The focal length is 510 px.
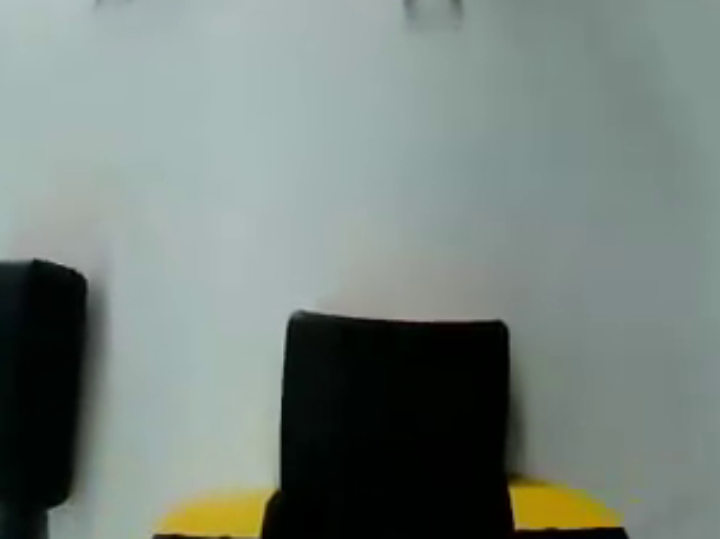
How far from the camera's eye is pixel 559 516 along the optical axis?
0.275ft

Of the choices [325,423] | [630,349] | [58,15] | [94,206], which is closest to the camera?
[325,423]

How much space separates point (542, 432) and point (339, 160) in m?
0.096

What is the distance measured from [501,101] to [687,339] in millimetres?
93

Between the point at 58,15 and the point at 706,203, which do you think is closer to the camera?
the point at 706,203

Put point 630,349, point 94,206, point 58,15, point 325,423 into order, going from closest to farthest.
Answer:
point 325,423 < point 630,349 < point 94,206 < point 58,15

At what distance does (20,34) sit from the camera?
175 mm

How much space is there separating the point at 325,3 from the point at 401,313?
112 millimetres

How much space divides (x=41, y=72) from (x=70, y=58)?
15 millimetres

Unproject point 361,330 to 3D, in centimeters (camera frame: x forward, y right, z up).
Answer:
(10.3, 0.0, -1.2)

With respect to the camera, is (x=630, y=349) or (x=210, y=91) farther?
(x=210, y=91)

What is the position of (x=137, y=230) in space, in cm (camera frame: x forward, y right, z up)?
(14.6, -6.9, 1.1)

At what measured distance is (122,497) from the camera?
0.126 m

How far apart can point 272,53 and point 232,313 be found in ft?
0.287

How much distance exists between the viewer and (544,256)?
0.441ft

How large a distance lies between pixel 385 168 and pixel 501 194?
35mm

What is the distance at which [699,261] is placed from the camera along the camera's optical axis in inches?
5.12

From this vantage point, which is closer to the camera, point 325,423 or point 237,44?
point 325,423

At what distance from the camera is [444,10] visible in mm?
157

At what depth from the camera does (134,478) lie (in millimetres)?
127

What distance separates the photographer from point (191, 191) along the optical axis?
0.482 ft

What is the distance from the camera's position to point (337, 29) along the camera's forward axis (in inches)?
6.23

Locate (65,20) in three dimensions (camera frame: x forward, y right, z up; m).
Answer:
(0.174, -0.130, 0.106)
